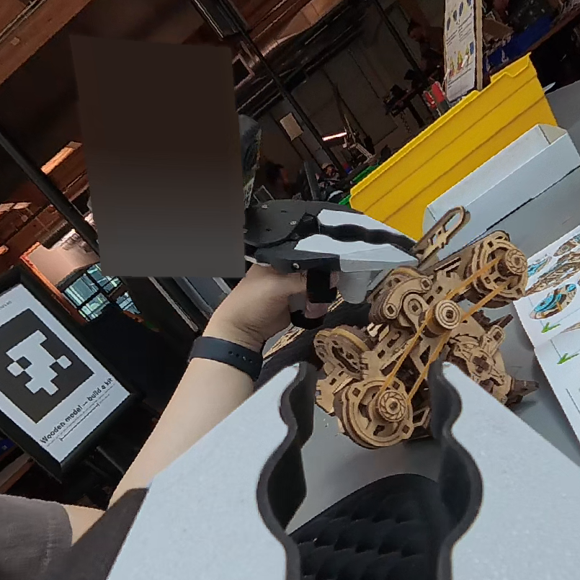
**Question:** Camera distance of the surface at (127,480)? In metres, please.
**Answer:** About 0.520 m

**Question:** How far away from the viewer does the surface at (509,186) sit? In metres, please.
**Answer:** About 0.586 m

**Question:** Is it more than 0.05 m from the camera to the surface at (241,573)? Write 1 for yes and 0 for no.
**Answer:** 1

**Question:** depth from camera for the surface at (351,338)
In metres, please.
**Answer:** About 0.263 m

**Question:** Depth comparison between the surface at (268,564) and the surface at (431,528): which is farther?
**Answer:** The surface at (431,528)

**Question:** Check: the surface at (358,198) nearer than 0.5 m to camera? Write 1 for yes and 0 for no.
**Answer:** 0

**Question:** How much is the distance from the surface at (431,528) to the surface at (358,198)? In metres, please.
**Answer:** About 0.624 m

